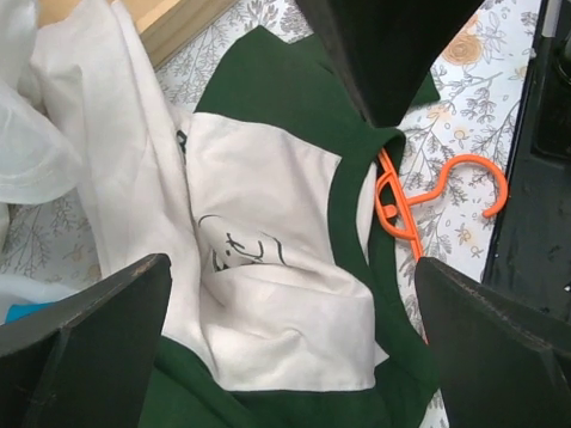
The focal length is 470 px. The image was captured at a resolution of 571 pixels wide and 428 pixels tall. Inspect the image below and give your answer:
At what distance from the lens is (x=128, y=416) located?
11.6cm

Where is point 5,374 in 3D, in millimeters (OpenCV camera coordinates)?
(-40, 23, 68)

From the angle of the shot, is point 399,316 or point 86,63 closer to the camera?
point 399,316

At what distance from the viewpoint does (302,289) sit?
11.86 inches

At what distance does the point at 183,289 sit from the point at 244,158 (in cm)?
14.1

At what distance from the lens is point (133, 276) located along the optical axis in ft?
0.40

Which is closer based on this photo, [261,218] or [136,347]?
[136,347]

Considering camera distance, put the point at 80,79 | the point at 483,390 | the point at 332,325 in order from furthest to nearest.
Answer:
the point at 80,79 → the point at 332,325 → the point at 483,390

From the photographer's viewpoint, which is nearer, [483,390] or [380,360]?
[483,390]

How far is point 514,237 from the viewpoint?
38.3cm

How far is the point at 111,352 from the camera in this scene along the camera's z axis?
0.10 meters

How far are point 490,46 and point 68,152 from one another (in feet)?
1.30

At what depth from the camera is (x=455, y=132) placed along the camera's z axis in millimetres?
423

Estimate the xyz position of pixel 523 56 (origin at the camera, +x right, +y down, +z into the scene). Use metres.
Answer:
(0.229, -0.151, 0.440)

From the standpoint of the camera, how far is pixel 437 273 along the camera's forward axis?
0.417 feet

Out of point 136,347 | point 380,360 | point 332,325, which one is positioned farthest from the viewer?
point 380,360

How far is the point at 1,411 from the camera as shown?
0.221 ft

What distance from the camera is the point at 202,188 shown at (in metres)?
0.39

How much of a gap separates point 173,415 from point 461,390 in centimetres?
17.4

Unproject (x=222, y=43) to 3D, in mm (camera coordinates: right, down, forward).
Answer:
(-67, -182, 499)

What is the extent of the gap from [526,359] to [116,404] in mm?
87

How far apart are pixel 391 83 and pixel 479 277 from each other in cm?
27.5

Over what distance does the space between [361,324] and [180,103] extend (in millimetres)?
306
